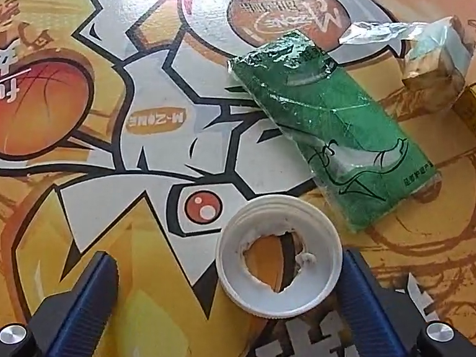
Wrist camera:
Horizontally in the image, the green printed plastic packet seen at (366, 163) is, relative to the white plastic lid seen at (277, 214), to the right.
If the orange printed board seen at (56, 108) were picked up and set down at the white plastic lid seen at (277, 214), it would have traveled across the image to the right.
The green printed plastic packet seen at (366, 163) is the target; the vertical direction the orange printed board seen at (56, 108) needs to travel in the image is down.
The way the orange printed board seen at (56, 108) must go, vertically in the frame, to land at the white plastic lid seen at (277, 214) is down.
